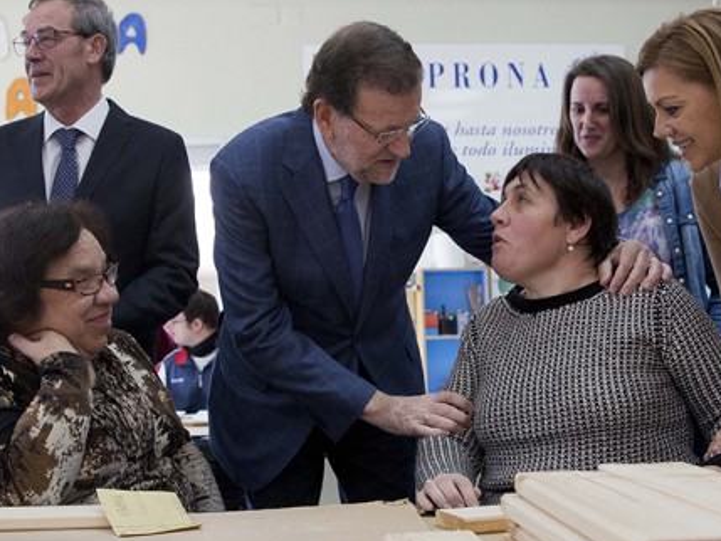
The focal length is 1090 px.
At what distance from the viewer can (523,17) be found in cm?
669

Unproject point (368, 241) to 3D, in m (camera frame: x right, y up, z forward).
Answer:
(0.02, 0.06, 2.28)

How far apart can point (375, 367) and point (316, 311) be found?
0.17 meters

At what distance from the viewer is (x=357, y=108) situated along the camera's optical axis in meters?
2.12

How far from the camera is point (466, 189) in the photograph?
243 centimetres

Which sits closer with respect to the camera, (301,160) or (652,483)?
(652,483)

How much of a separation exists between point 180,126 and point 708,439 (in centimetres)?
502

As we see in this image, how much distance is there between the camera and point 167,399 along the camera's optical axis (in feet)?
7.07

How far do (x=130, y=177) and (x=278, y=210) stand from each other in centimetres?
51

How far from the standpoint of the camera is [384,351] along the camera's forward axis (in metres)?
2.33

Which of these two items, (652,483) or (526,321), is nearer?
(652,483)

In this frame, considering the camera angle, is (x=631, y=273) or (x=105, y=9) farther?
(x=105, y=9)

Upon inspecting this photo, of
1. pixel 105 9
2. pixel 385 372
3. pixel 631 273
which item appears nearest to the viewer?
pixel 631 273

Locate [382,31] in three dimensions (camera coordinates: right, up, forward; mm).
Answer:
(43, 469, 2138)

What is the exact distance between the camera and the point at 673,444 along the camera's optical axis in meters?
1.93

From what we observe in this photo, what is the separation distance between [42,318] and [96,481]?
311mm

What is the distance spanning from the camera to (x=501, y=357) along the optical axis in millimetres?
2055

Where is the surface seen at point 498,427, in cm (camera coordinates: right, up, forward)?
(25, -28, 197)

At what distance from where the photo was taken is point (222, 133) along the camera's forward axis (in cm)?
654

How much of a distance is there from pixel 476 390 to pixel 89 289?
29.3 inches

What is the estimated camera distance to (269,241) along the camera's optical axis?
88.4 inches

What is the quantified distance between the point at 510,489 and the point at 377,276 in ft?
1.85

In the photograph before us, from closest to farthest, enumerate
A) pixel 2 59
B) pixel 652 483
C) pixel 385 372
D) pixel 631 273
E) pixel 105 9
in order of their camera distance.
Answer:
1. pixel 652 483
2. pixel 631 273
3. pixel 385 372
4. pixel 105 9
5. pixel 2 59
